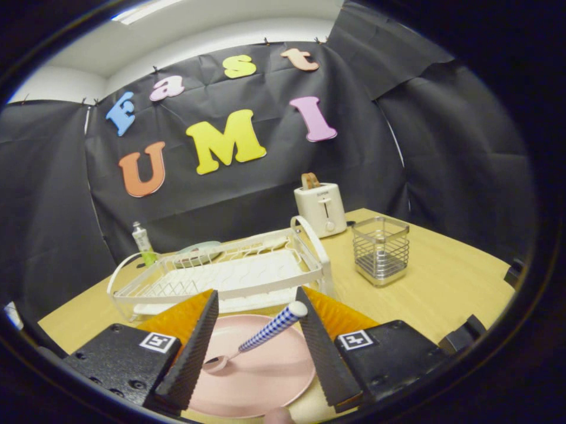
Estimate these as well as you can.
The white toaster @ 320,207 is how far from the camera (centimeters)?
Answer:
The distance between the lens and the white toaster @ 320,207 is 54.7 cm.
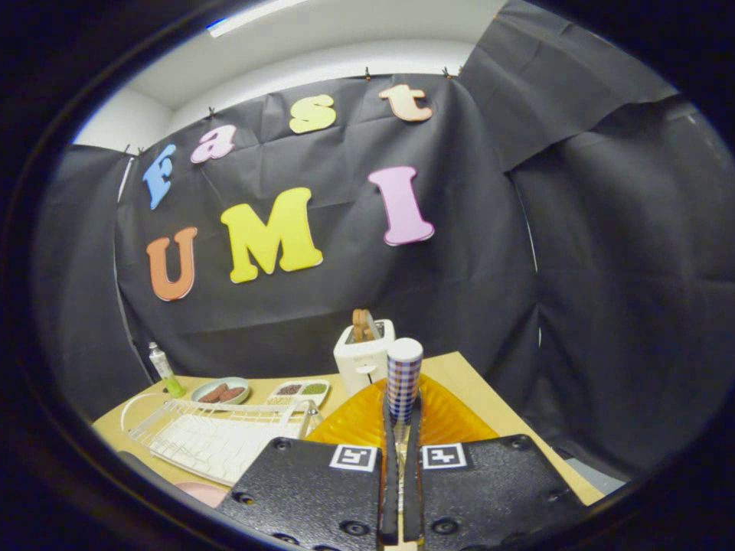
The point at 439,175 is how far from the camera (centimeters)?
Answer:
The distance between the lens and the point at 439,175 is 76.5 cm.
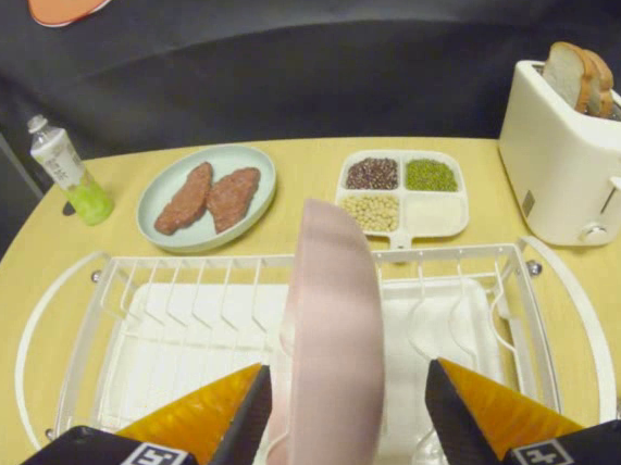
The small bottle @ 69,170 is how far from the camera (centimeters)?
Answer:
The distance between the lens and the small bottle @ 69,170 is 41.3 cm.
